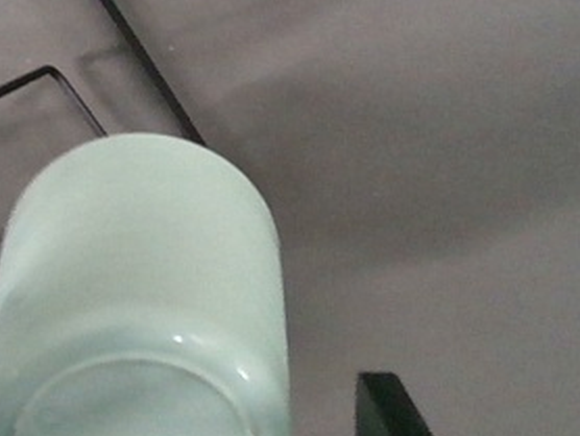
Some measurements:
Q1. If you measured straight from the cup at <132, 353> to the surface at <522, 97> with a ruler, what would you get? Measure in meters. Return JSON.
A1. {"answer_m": 0.188}

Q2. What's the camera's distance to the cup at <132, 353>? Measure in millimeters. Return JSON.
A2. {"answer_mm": 149}

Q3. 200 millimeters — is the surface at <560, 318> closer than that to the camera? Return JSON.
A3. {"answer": false}

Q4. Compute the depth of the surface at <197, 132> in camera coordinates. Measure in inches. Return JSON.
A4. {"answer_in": 11.3}

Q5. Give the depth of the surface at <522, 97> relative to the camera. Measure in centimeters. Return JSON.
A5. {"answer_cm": 28.8}

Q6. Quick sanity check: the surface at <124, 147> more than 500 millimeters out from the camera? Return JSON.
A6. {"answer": false}

